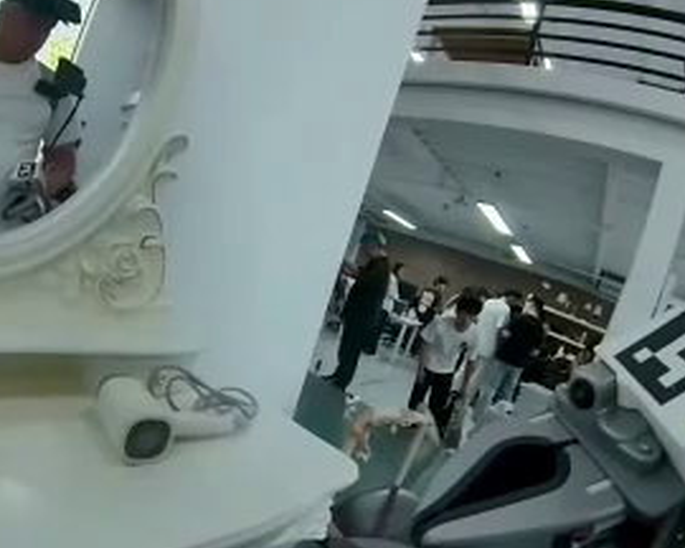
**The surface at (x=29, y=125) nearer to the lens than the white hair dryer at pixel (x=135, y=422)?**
No.

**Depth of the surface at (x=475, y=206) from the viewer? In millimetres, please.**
4391 millimetres.

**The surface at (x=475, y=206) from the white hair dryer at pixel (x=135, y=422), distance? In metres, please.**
4.488 metres.

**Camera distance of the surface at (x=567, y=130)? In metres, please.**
2.529 metres.

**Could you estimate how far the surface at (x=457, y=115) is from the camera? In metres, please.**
3.074 metres.

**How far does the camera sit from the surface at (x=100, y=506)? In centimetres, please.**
29.3 centimetres.

